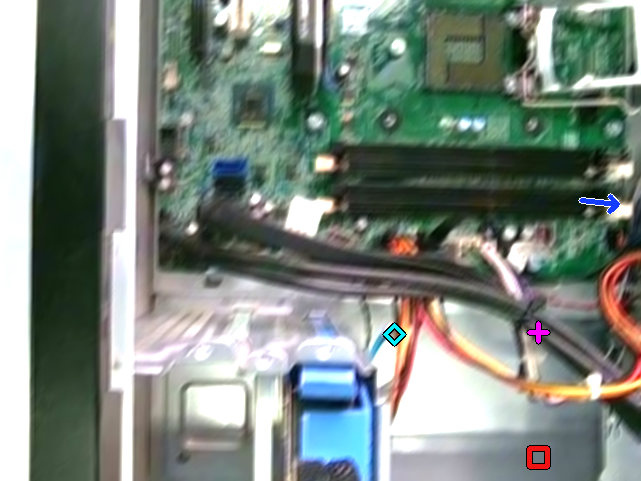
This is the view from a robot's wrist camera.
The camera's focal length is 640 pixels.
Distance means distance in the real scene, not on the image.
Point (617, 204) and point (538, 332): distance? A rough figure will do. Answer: It's about 9cm.
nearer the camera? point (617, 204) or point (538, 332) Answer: Point (538, 332) is closest.
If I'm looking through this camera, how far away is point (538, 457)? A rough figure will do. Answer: Maybe 36cm.
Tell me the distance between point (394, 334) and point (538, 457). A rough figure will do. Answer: Roughly 14cm.
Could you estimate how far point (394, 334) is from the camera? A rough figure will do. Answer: About 29cm from the camera.
